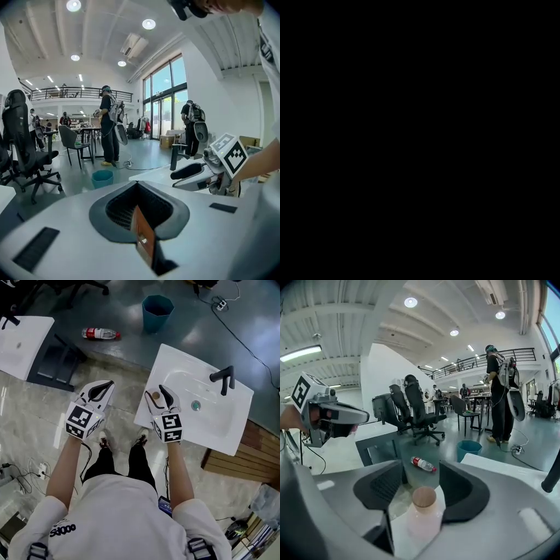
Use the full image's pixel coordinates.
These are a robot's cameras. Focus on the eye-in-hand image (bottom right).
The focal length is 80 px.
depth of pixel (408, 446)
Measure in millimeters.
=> 1391 mm
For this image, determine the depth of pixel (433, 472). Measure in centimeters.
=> 75.4 cm
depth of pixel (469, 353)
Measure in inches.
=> 184.3 in
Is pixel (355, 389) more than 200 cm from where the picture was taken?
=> yes
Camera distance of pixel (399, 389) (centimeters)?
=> 159.4 cm
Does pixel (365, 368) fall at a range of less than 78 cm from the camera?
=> no
